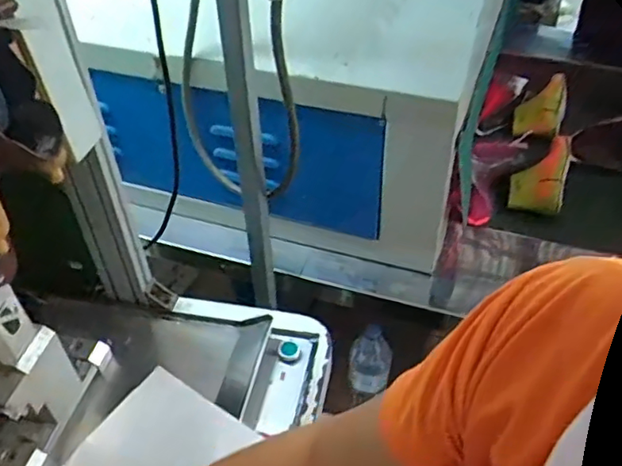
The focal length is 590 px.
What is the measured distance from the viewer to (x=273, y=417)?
72.4cm

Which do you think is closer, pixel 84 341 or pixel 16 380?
pixel 16 380

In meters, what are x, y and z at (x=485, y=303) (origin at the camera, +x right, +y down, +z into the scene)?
(0.102, 0.042, 0.343)

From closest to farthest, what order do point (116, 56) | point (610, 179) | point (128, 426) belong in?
point (128, 426), point (116, 56), point (610, 179)

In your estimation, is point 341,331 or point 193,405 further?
point 341,331

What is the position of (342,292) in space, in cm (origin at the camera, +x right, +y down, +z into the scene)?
(5.6, 10.7, 104.1)

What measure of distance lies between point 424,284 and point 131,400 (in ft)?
1.743

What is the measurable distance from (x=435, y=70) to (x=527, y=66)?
0.359 m

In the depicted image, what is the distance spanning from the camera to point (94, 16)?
100.8cm

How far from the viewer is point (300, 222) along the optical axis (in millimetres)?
1055

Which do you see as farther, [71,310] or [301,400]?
[71,310]

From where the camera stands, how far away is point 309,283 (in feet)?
3.476

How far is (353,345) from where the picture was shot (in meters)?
1.187

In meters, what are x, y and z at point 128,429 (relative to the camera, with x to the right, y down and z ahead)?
(-0.209, 0.225, 0.671)

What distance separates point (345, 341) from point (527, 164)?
1.736ft

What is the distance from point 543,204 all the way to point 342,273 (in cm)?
44.4

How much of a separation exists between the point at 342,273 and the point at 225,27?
483mm

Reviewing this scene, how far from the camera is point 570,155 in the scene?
1237 mm

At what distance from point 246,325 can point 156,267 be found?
1.337 ft

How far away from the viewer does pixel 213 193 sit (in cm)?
109.4

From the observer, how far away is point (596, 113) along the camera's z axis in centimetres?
146.9

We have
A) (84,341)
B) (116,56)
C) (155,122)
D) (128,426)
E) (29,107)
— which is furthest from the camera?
(155,122)

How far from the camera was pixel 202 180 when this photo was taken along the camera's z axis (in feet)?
3.510
